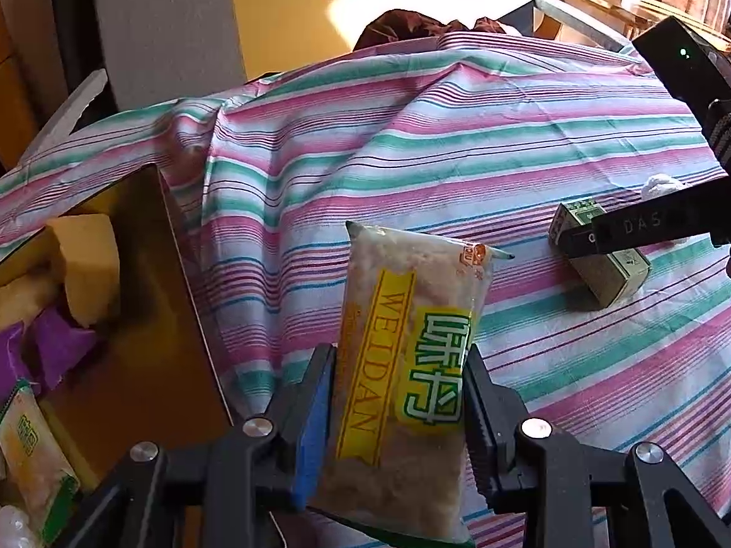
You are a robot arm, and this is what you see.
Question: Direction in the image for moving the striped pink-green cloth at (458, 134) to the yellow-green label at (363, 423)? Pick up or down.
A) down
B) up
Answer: A) down

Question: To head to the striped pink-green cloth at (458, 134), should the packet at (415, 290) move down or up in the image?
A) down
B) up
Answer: B) up

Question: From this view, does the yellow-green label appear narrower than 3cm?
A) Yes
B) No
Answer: A) Yes

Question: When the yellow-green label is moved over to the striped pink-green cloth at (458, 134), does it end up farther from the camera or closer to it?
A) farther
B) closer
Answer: A) farther

